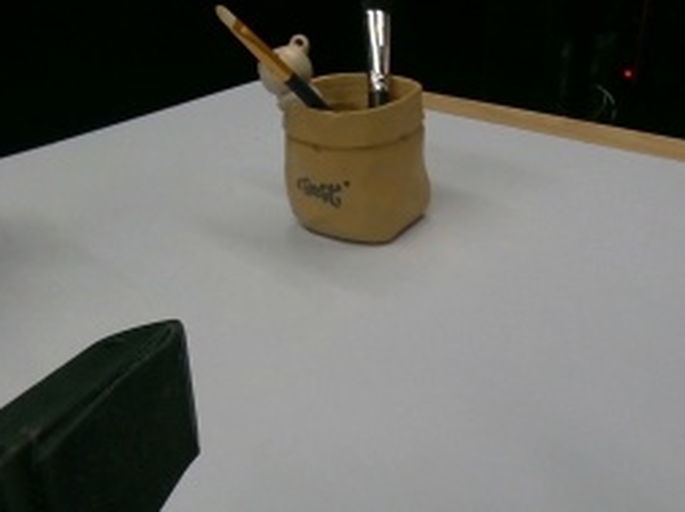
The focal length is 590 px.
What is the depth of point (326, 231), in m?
0.340
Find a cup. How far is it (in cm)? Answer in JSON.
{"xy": [358, 188], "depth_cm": 31.4}
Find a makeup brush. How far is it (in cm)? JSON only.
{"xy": [277, 66], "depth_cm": 28.4}
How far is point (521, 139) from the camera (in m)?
0.458
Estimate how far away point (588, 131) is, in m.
0.526
